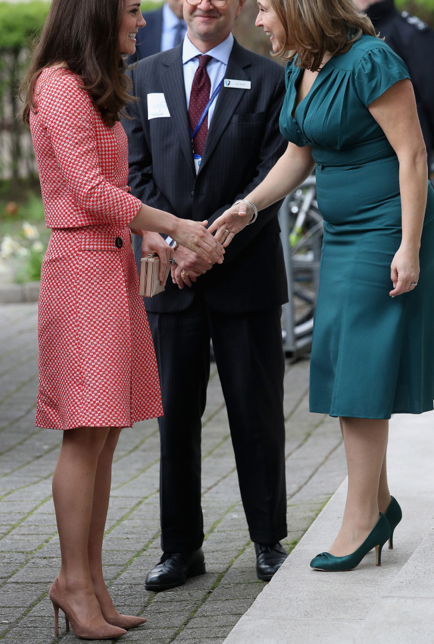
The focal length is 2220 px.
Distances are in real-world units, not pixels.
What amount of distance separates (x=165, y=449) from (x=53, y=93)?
200cm

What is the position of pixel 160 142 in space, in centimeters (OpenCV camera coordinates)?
(-20, -62, 772)

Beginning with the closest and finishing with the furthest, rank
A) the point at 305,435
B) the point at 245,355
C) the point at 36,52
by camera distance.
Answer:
the point at 36,52, the point at 245,355, the point at 305,435

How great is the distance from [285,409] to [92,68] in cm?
672

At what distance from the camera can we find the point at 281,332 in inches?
316

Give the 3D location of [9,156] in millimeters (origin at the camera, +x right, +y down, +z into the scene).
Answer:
(-2698, -2153, 28780)

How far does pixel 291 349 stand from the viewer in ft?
49.7

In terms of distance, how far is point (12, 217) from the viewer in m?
26.7

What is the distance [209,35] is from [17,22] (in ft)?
67.9

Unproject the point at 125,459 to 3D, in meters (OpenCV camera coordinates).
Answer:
(-0.46, 0.70, 11.23)

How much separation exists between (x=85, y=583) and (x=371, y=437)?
1.08 metres

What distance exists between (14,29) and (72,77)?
866 inches

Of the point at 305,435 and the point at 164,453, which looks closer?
the point at 164,453

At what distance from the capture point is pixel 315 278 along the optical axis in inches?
610

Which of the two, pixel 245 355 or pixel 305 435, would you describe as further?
pixel 305 435

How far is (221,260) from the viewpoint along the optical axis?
23.7 feet

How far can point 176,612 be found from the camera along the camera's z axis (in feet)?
23.6

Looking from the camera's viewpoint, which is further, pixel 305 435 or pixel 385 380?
pixel 305 435

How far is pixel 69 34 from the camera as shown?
6387mm

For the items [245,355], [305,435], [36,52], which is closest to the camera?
[36,52]

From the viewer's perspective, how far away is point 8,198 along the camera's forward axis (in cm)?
2883

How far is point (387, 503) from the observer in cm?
756

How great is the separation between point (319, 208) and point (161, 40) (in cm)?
755
